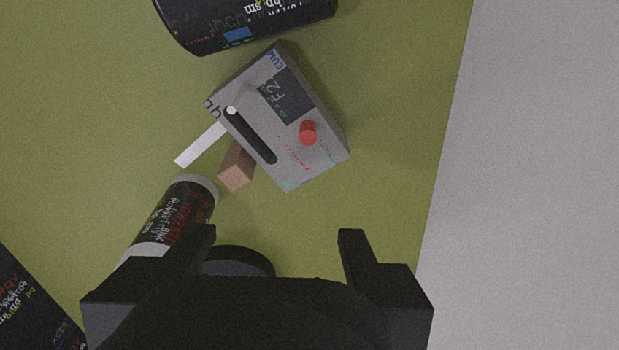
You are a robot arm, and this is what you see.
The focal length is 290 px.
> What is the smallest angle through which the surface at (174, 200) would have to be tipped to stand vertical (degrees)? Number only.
0
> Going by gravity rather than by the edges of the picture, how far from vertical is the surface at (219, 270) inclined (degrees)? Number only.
90
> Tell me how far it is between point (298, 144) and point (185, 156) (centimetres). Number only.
13.4
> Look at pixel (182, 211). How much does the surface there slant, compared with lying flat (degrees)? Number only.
90
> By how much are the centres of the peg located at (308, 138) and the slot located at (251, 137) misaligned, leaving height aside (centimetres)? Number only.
5.0
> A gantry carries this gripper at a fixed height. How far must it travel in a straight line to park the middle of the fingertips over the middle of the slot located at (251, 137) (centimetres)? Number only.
3.2
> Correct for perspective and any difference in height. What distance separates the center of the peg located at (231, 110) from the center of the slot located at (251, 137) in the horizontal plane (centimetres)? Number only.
4.5
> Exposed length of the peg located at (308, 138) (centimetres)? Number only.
2.1
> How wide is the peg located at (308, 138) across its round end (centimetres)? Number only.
1.5
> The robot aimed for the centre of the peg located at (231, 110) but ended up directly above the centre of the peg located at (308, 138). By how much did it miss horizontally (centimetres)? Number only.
6.1
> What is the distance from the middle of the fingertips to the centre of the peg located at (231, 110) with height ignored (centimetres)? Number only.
5.5
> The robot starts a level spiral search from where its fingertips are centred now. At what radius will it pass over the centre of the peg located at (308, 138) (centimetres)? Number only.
2.0
